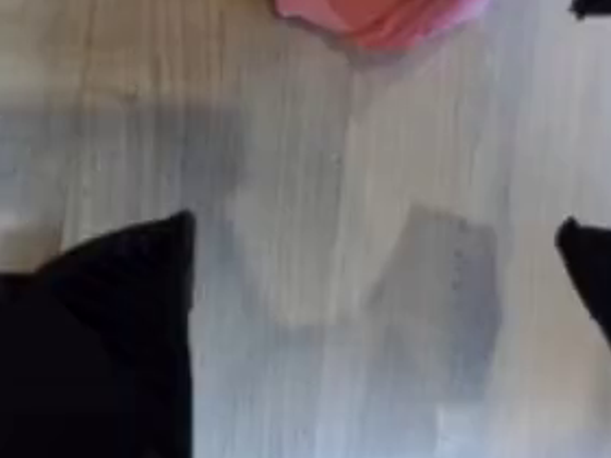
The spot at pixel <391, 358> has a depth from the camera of 11 in.
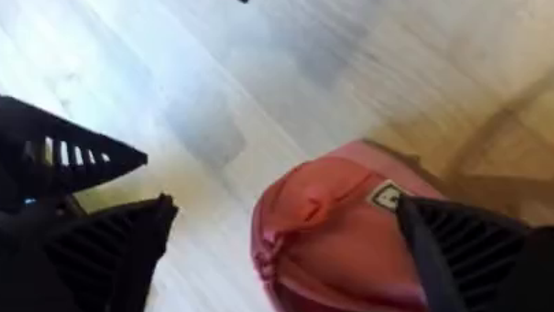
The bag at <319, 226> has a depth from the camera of 8 in.
